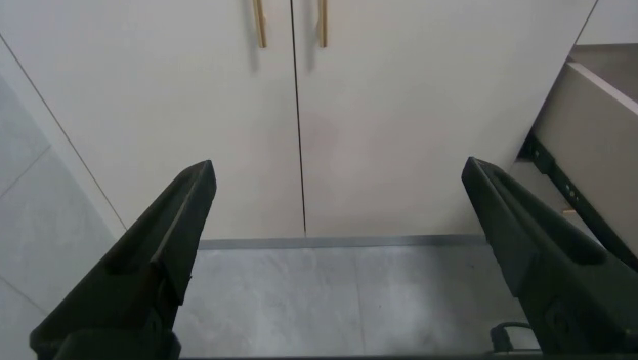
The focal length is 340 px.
depth of point 450,107
I need it in cm. Roughly is fine. Reply in plain English.
Point 450,107 sits about 56 centimetres away.
In this image, which is closer: point 406,222 or point 149,96? Reply in plain English.
Point 149,96 is the nearer one.
Distance from camera: which is greater, point 297,350 or point 98,119? Reply in plain English.
Probably point 297,350.
What is the depth value of point 258,77? I need it in cm. Roughly is fine. Reply in plain English.
I'd say 51 centimetres.
Checking: how far is point 408,152 from my camera right now? I need it in cm. Roughly is fine. Reply in plain English.
Somewhere near 62 centimetres.
